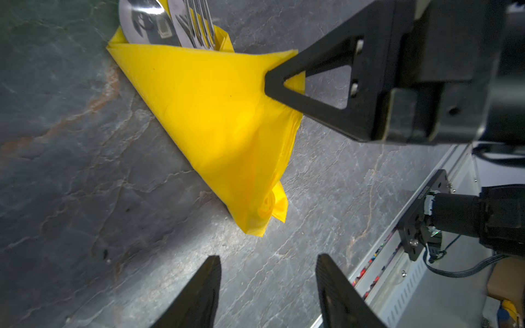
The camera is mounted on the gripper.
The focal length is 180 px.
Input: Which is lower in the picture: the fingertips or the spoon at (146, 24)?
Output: In the picture, the fingertips appear lower than the spoon at (146, 24).
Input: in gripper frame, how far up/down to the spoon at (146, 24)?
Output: It's 0.110 meters up.
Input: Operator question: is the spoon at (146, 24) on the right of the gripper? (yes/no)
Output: no
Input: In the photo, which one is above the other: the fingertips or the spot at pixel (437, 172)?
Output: In the photo, the spot at pixel (437, 172) is above the fingertips.
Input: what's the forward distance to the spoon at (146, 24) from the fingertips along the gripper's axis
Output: 0.096 meters along the approach axis.
